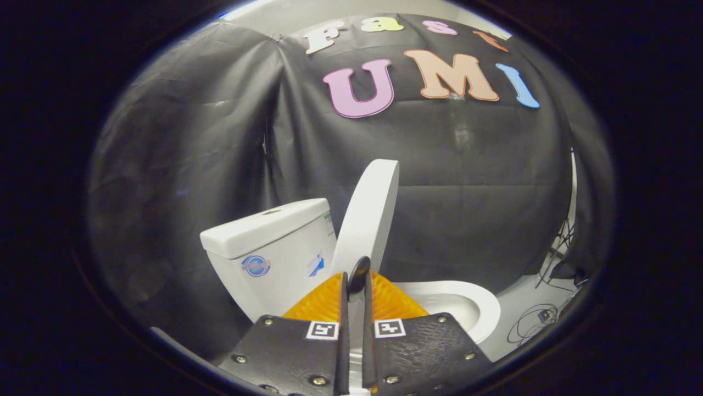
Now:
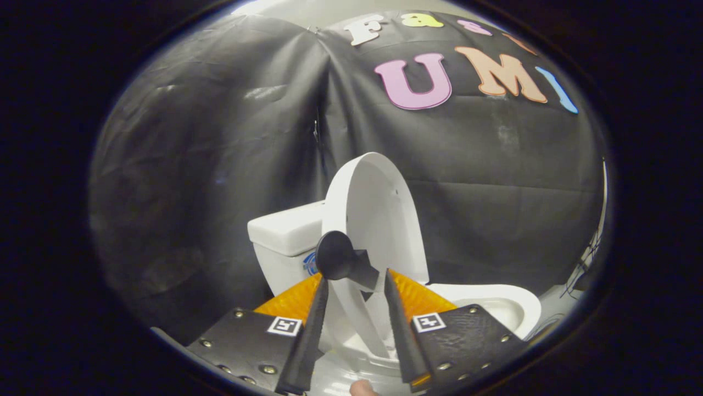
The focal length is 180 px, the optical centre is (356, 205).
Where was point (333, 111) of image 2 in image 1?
[281, 123]
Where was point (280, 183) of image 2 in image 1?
[230, 196]
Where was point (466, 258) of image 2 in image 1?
[413, 256]
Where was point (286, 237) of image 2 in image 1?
[226, 243]
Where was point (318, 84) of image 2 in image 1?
[268, 97]
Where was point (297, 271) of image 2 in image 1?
[239, 272]
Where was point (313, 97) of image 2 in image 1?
[262, 110]
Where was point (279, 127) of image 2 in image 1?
[228, 142]
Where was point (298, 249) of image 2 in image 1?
[237, 253]
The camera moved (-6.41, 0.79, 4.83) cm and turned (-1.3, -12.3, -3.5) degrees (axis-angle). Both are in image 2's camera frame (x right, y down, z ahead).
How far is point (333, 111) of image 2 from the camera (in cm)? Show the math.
Same point in image 1: (281, 123)
Lens distortion: too large to triangulate
Depth by eye ≈ 68.0 cm
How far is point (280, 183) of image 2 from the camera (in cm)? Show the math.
Same point in image 1: (230, 196)
Lens distortion: too large to triangulate
Depth by eye ≈ 55.4 cm
